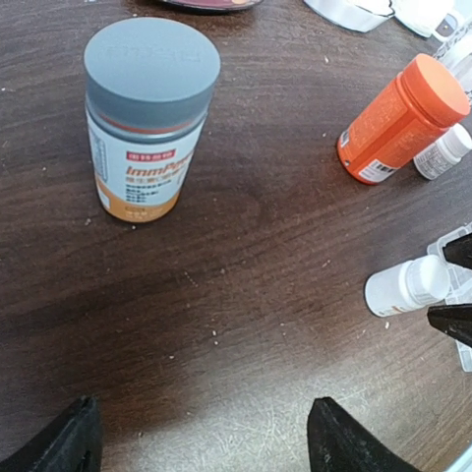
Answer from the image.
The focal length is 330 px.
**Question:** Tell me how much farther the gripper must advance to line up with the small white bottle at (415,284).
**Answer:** 8.6 cm

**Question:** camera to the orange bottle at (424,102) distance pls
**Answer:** 16.1 cm

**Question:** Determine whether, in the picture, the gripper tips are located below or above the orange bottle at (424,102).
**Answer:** below

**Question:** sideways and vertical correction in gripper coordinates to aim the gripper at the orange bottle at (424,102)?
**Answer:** 13.5 cm to the right and 10.1 cm up

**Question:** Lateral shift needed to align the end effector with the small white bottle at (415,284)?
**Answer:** 12.7 cm to the right

